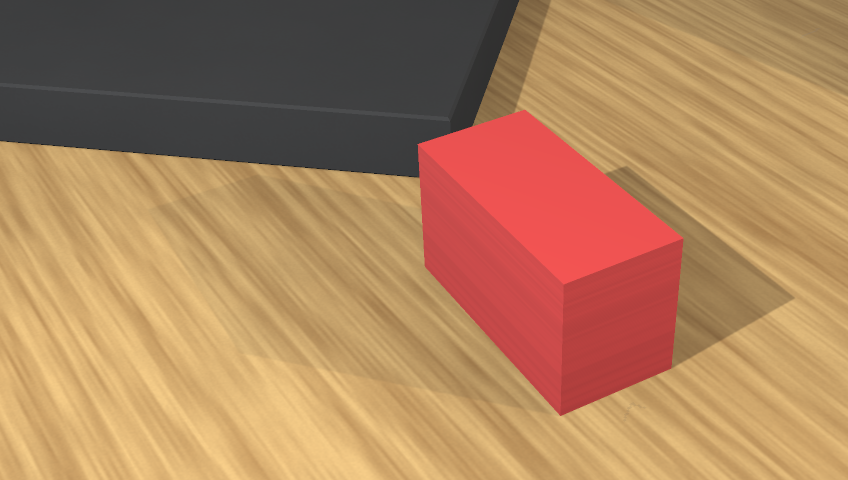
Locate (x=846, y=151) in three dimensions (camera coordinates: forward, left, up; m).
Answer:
(0.357, -0.119, 0.025)

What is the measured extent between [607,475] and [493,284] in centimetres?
5.1

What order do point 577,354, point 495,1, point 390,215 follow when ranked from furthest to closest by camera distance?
point 495,1 → point 390,215 → point 577,354

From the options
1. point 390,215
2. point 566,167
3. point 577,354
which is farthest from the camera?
point 390,215

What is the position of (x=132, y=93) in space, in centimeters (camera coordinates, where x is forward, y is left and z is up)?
(36.1, 8.3, 4.2)

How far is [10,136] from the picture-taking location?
1.246 feet

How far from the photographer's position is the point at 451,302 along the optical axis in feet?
1.019

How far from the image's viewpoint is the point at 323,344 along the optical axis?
300 millimetres

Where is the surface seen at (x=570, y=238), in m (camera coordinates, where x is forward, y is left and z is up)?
(0.268, -0.031, 0.000)

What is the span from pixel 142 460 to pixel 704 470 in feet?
0.392

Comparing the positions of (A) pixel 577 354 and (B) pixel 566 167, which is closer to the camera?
(A) pixel 577 354

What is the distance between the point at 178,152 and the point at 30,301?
0.071m

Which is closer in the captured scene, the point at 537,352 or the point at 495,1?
the point at 537,352

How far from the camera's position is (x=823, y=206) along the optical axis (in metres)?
0.336

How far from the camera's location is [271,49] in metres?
0.379

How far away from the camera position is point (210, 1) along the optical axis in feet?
1.337

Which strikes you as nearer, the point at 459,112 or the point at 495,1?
the point at 459,112

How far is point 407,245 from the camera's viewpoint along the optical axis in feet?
1.084

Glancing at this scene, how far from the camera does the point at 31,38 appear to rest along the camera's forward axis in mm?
392

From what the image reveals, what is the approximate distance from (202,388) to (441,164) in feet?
0.247

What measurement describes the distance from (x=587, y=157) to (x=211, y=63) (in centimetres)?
11.4

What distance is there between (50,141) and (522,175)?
0.162 meters

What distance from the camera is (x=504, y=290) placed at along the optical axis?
28.2 centimetres
